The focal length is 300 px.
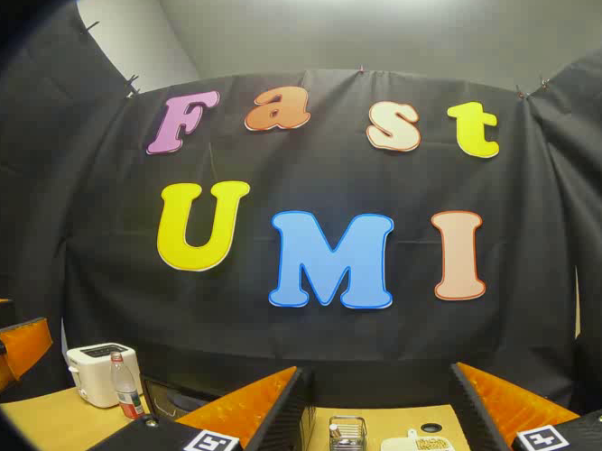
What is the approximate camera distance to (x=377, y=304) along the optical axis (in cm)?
70.2

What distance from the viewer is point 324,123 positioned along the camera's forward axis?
0.898 meters

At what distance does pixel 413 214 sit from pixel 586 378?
31.88 inches

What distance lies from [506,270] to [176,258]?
0.992 m

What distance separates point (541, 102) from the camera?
2.438 ft

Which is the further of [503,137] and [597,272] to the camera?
[503,137]

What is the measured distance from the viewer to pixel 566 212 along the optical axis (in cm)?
62.3

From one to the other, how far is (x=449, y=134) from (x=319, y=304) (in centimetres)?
73.7

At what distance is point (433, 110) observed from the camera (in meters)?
0.873

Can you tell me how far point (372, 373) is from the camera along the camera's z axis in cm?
65.0

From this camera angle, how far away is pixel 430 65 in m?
1.787

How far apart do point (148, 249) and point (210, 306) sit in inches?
12.64

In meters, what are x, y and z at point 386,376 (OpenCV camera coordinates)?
(0.206, 0.451, 0.639)

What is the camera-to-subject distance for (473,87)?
2.943 feet

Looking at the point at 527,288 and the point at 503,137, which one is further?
the point at 503,137

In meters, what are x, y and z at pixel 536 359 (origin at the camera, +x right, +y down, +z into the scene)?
(0.652, 0.437, 0.534)
